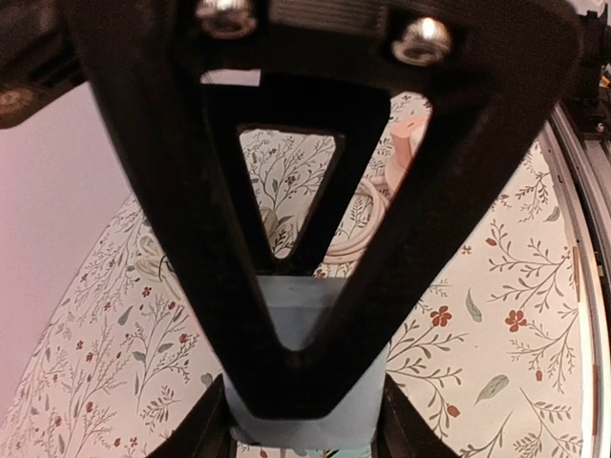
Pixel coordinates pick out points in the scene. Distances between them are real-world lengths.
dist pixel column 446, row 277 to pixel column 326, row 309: 23 centimetres.
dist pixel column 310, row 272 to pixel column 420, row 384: 17 centimetres.
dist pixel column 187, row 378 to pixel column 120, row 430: 11 centimetres.
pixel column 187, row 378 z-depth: 28 centimetres.
